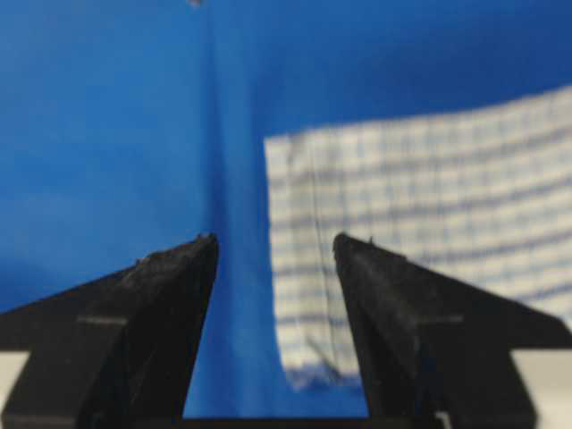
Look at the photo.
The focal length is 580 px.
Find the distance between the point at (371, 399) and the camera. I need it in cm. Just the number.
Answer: 11.9
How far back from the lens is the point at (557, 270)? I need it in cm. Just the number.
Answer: 28.5
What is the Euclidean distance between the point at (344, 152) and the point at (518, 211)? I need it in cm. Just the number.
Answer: 9.9
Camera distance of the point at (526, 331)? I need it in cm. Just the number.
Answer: 8.2
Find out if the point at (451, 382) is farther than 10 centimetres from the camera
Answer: no
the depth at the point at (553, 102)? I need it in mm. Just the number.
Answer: 311
